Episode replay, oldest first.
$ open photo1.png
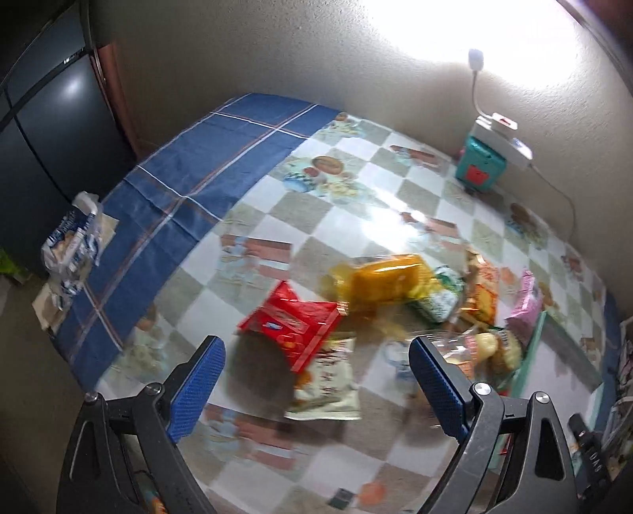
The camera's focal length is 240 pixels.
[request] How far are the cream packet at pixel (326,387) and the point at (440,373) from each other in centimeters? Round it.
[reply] 14 centimetres.
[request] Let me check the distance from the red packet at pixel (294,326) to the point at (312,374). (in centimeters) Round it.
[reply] 5 centimetres.
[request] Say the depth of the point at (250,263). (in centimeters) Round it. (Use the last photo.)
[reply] 28 centimetres.
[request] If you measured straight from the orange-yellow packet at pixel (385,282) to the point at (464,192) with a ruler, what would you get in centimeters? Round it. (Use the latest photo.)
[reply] 28 centimetres.
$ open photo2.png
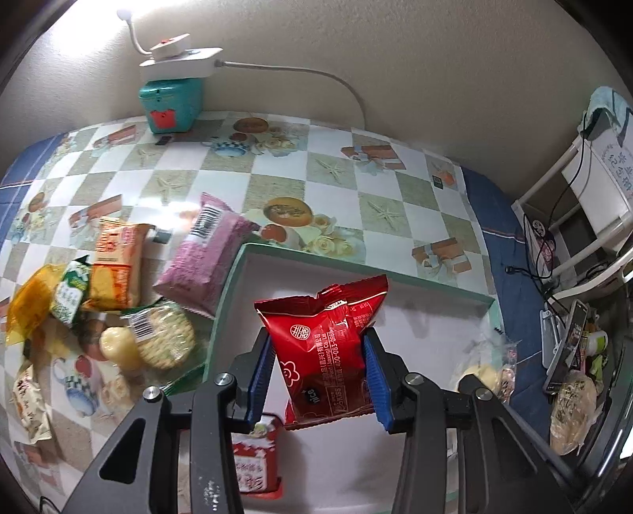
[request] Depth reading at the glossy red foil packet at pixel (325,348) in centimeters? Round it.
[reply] 10 centimetres.
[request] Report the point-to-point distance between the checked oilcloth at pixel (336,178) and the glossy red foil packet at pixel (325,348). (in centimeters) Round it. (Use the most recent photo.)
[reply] 24 centimetres.
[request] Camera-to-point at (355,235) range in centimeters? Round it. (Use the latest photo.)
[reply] 26 centimetres.
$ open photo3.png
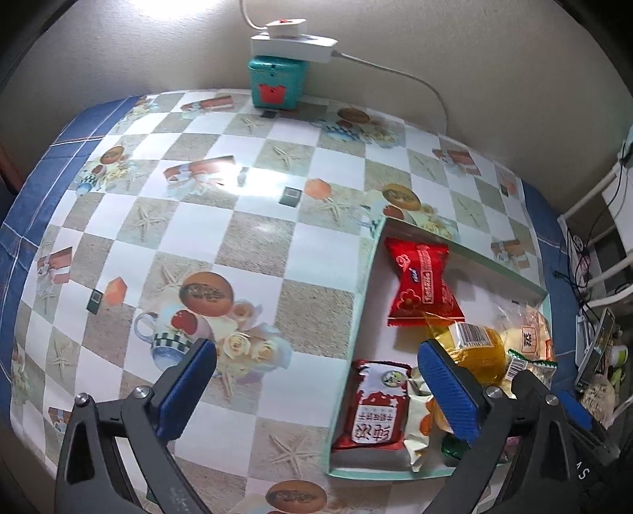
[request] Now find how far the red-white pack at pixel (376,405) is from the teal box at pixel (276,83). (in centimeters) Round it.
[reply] 39 centimetres.
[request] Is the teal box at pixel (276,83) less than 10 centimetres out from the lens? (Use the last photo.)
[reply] No.
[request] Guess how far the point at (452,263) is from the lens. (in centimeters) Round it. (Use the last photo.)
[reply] 24 centimetres.
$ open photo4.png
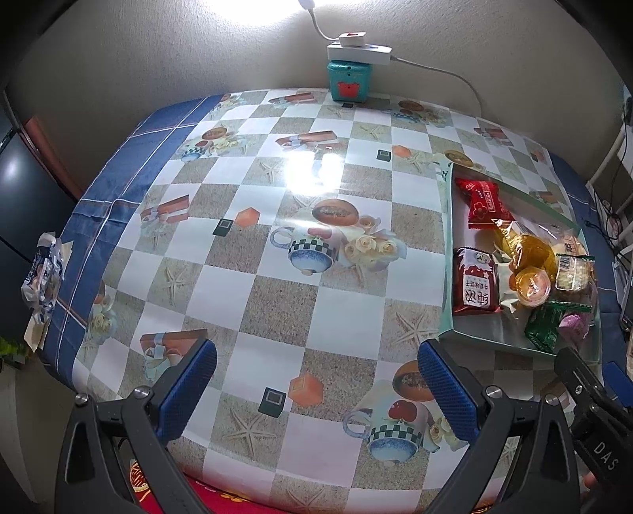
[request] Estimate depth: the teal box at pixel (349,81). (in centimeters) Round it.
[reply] 35 centimetres.
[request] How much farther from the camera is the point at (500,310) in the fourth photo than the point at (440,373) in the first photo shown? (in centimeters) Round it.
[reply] 10 centimetres.
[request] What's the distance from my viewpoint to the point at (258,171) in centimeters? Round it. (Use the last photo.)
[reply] 31 centimetres.
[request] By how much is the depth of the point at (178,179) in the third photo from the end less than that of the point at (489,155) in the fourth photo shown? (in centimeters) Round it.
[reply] 8 centimetres.
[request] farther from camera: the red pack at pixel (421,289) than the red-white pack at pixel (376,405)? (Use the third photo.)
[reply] Yes.
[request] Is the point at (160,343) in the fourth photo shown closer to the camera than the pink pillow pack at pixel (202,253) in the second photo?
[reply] No.
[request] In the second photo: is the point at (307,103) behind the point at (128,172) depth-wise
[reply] Yes.
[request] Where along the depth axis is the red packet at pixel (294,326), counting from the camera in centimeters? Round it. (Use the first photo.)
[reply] 20 centimetres.
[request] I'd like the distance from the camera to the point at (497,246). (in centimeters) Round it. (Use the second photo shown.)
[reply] 33 centimetres.
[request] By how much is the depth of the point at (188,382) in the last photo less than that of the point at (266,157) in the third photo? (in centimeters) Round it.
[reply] 19 centimetres.
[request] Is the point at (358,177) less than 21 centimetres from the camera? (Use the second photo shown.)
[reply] No.
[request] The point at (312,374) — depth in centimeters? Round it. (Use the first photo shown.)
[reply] 21 centimetres.
